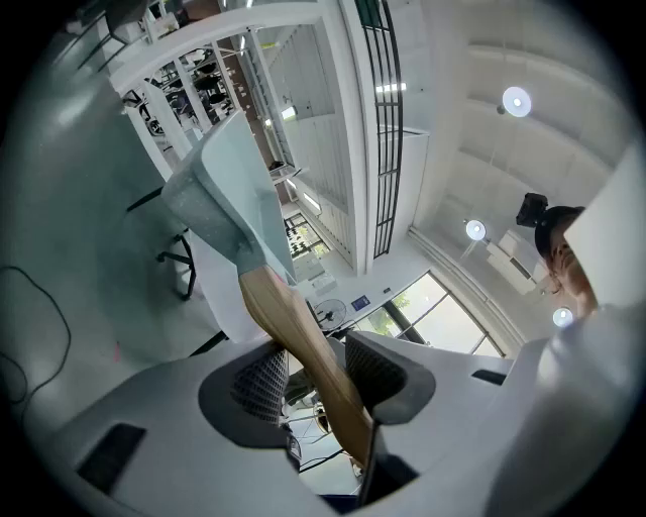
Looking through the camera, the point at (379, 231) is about 363.5 centimetres away.
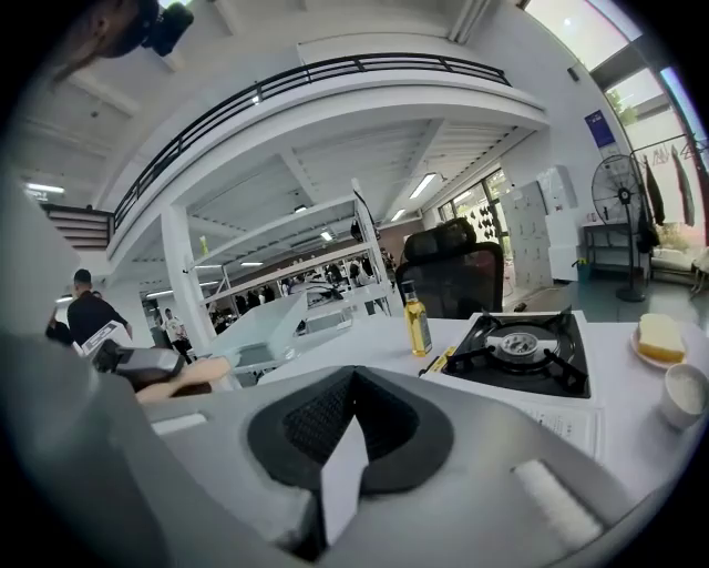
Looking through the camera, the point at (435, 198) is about 409.4 centimetres away.
